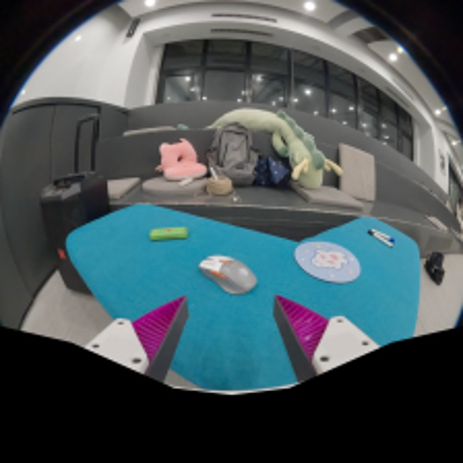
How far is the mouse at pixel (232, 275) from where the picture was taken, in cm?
33.6 cm
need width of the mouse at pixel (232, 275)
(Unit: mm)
57 mm
